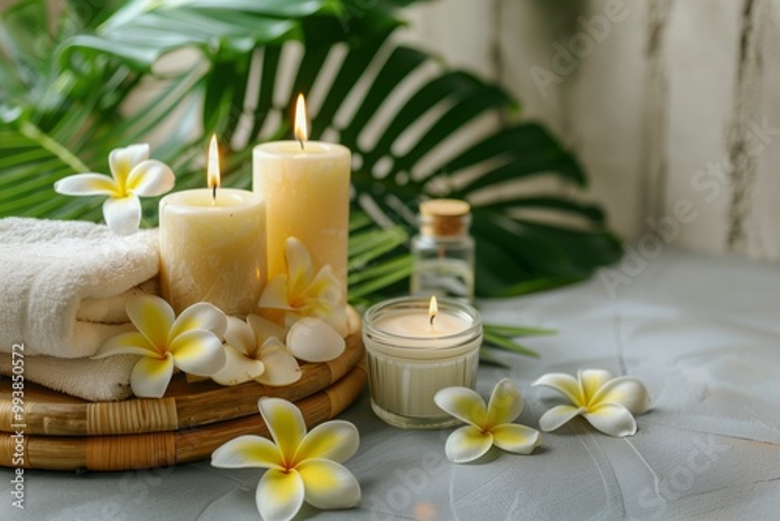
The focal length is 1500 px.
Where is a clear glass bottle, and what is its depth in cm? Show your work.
Position in the image: (443, 251)
Opposite edges: (443, 200), (443, 295)
Span in the image = 295 - 200 = 95 px
Physical span ≈ 7.3 cm
Depth = focal length × physical span / span in the image = 1500 × 7.3 / 95 = 115.3 cm
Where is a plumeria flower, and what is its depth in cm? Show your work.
Position in the image: (169, 342)
Opposite edges: (95, 357), (226, 326)
Span in the image = √((226 - 95)² + (357 - 326)²) = 135 px
Physical span ≈ 8.0 cm
Depth = focal length × physical span / span in the image = 1500 × 8.0 / 135 = 88.9 cm
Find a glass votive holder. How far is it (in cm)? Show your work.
Position in the image: (420, 357)
Opposite edges: (397, 426), (440, 300)
Span in the image = √((440 - 397)² + (426 - 300)²) = 133 px
Physical span ≈ 8.4 cm
Depth = focal length × physical span / span in the image = 1500 × 8.4 / 133 = 94.7 cm
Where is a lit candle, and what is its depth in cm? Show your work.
Position in the image: (304, 197)
Opposite edges: (298, 97), (345, 295)
Span in the image = √((345 - 298)² + (295 - 97)²) = 204 px
Physical span ≈ 13.1 cm
Depth = focal length × physical span / span in the image = 1500 × 13.1 / 204 = 96.3 cm
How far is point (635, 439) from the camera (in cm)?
93.6
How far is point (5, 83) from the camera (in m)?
1.373
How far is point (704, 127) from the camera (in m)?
1.298
